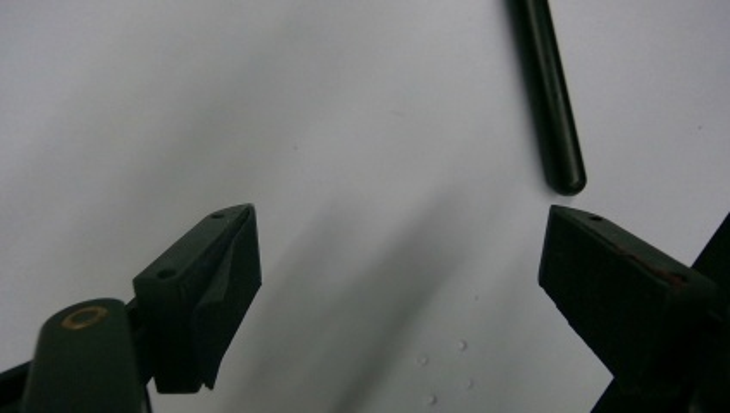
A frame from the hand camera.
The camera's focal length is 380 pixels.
Distance of point <536, 61> from the lens?
~5.0 inches
Check: point <508, 305> nearer than 4 inches to camera?
no
Which would the camera see as farther away: point <205, 274> or point <353, 351>?
point <353, 351>
